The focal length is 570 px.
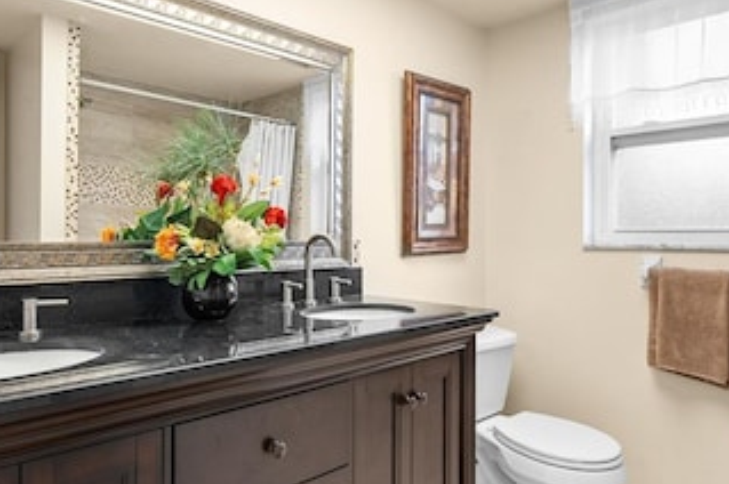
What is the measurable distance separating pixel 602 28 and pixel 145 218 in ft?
6.70

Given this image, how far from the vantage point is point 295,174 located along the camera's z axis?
2.07m

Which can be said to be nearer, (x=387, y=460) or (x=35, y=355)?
(x=35, y=355)

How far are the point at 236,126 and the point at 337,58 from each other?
53 cm

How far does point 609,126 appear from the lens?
255cm

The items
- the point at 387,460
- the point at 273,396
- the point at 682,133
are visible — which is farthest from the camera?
the point at 682,133

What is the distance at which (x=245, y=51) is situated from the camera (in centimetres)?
189

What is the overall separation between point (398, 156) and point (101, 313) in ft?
4.56

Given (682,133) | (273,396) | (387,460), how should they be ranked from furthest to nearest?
(682,133) → (387,460) → (273,396)

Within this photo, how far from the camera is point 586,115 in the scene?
102 inches

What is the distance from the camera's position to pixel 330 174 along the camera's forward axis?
2.17m

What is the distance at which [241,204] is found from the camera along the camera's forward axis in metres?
1.85

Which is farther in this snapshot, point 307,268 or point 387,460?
point 307,268

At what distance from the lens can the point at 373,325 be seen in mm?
1563

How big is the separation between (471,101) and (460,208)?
544mm

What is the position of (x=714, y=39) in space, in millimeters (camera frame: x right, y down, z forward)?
(1281, -756, 2247)

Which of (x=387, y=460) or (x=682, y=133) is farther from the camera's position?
(x=682, y=133)

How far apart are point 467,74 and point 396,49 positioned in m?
0.51

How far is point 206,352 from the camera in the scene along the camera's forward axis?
1132 mm

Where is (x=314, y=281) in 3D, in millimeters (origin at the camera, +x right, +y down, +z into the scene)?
(-204, 148, 2112)

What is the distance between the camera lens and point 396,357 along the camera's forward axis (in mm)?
1522

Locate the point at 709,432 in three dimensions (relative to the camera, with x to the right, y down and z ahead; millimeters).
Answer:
(1302, 732, 2320)

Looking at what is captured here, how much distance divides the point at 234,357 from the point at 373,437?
55 centimetres
